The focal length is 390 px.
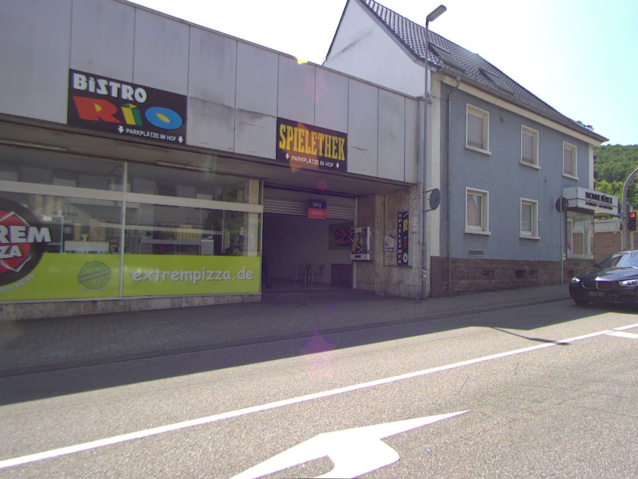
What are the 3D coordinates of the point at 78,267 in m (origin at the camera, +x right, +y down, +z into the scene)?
(-5.05, 0.56, 8.32)

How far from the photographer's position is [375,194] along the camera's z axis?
12721 mm

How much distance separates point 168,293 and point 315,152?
478 cm

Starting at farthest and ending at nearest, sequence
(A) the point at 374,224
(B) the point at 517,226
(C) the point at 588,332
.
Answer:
(B) the point at 517,226 > (A) the point at 374,224 > (C) the point at 588,332

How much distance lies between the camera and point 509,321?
8192 millimetres

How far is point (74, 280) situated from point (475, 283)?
11.5 m

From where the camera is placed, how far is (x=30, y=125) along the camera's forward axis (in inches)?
292

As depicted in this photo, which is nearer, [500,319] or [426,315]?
[500,319]

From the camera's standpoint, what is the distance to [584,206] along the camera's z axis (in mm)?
17832

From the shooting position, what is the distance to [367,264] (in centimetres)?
1274

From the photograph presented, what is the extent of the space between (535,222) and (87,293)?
607 inches

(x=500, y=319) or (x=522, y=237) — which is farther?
(x=522, y=237)

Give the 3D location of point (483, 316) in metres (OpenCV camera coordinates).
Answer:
(3.84, 1.72, 9.08)

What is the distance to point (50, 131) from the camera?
7.42 metres

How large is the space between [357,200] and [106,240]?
24.8 feet

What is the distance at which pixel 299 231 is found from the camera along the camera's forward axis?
17.6m

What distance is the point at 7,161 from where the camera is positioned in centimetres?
937

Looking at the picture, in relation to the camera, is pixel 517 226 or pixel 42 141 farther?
pixel 517 226

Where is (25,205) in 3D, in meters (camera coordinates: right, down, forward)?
(-5.90, -0.65, 8.00)

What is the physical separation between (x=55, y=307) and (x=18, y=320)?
2.13ft

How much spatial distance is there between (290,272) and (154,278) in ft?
30.8

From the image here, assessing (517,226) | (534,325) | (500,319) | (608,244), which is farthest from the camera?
(608,244)

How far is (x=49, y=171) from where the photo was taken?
408 inches
